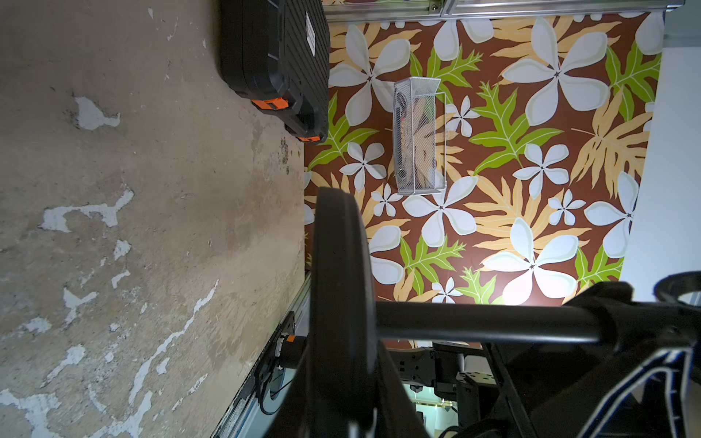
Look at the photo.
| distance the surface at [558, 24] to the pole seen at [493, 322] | 89.7 centimeters |
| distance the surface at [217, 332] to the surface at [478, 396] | 33.0 centimeters |
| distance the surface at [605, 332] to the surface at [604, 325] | 0.3 centimeters |
